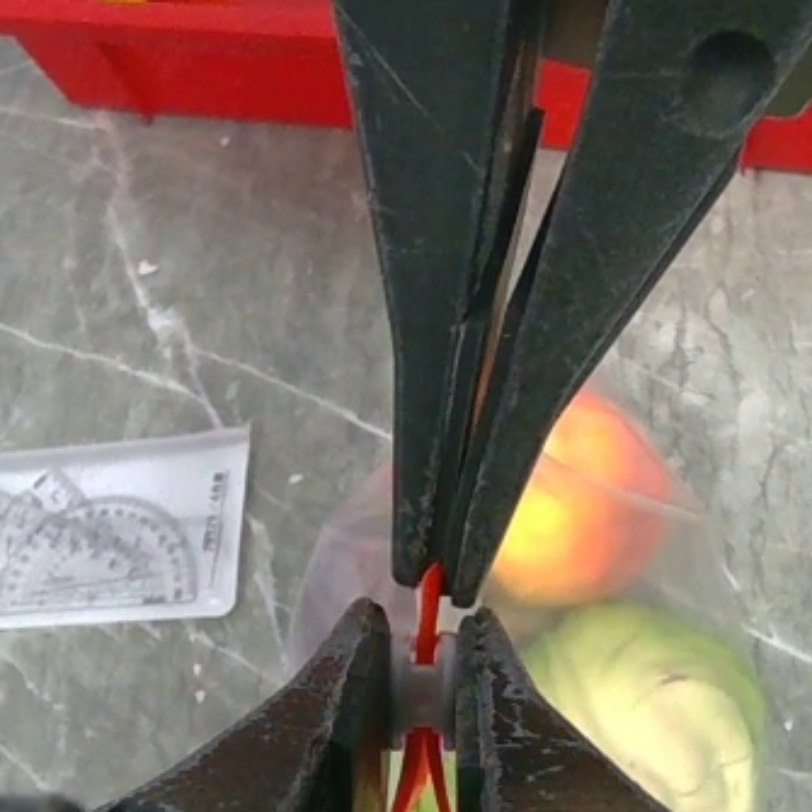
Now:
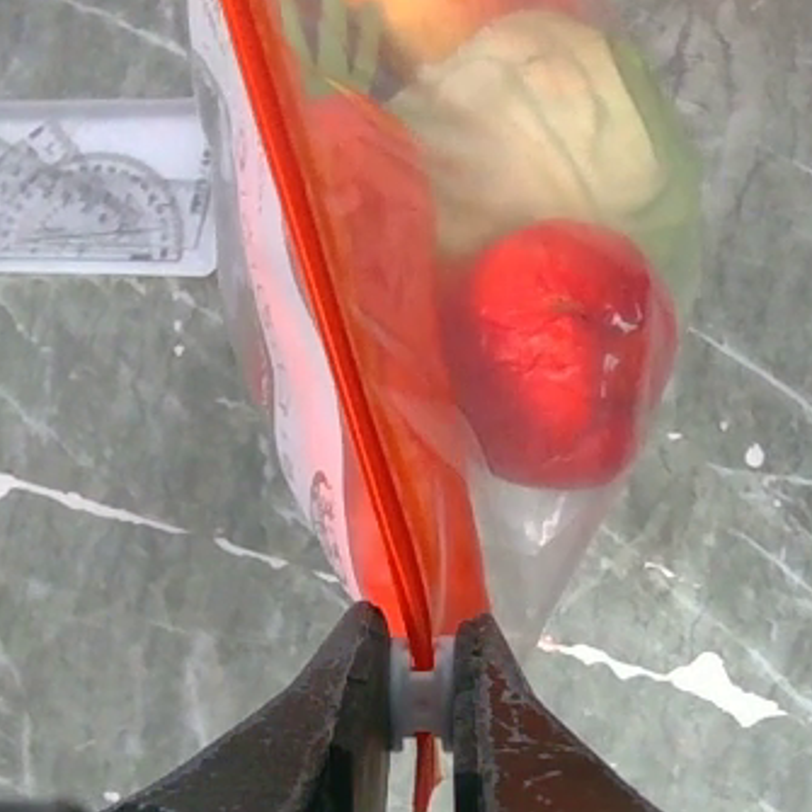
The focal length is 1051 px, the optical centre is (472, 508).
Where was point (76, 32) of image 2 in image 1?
[76, 379]
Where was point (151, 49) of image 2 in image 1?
[151, 389]
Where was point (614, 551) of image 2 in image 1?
out of view
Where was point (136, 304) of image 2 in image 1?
[152, 650]
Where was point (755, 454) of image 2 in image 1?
out of view
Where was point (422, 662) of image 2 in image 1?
on the gripper
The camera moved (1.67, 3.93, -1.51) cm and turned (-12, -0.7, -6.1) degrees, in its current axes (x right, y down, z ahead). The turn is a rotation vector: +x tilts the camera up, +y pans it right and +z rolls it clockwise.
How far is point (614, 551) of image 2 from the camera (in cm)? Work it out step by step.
Match in image 1: out of view, so can't triangulate
Depth by eye ≈ 37.0 cm
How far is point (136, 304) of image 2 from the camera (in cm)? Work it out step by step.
Match in image 1: (152, 650)
Lens distortion: small
Without the rotation = (152, 650) rotated by (12, 0.7, 6.1) degrees = (165, 395)
Disparity in y = 395 - 304 = 91 px
Pixels from centre = 395 - 508 = -113 px
Depth = (focal length · move down - pixels from centre · move ahead) / disparity = (1051 · 3.93 - (-113) · (-1.51)) / 91 = (4130.43 - 170.63) / 91 = 3959.8 / 91 = 43.5 cm
